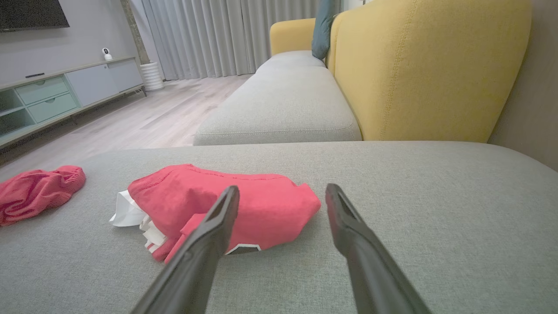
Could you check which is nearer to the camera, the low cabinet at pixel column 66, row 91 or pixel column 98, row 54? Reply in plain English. In the depth comparison of the low cabinet at pixel column 66, row 91 and pixel column 98, row 54, the closer one is the low cabinet at pixel column 66, row 91.
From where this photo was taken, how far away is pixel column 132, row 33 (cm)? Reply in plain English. From the lens, pixel column 132, row 33 is about 282.2 cm away.
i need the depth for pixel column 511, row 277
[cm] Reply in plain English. Pixel column 511, row 277 sits 20.2 cm from the camera.
